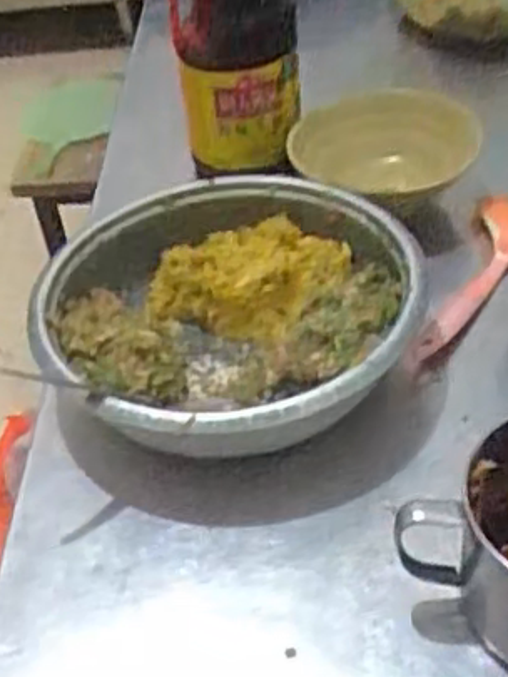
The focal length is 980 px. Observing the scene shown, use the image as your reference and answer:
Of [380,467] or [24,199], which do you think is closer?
[380,467]

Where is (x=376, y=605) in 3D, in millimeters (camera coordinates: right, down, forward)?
(78, 169, 608)

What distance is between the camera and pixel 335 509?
67.1 cm

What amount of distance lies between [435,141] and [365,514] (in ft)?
1.364

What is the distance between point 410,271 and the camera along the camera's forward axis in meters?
0.725

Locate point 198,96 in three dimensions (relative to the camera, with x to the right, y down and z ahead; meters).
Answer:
(-0.053, -0.229, 0.956)

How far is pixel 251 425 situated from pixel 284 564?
0.311 ft

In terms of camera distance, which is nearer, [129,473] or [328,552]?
[328,552]

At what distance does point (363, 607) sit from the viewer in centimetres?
60.8

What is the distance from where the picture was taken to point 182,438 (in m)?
0.651

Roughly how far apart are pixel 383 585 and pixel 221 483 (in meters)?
0.157

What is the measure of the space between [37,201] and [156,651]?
1173 mm

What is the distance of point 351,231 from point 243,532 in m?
0.273

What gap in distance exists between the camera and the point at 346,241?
810mm

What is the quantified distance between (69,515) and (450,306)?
345 mm

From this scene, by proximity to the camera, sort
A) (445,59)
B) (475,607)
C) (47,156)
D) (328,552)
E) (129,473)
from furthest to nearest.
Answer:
1. (47,156)
2. (445,59)
3. (129,473)
4. (328,552)
5. (475,607)

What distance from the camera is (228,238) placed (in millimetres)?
831

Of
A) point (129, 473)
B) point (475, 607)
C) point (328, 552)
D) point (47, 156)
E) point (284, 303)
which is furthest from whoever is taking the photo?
point (47, 156)

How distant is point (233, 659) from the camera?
590mm

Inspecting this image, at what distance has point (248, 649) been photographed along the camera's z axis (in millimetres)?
591

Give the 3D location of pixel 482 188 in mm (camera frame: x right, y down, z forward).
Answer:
(243, -159, 1063)

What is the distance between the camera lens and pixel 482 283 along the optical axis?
2.666 ft

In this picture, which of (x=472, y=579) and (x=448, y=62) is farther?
(x=448, y=62)
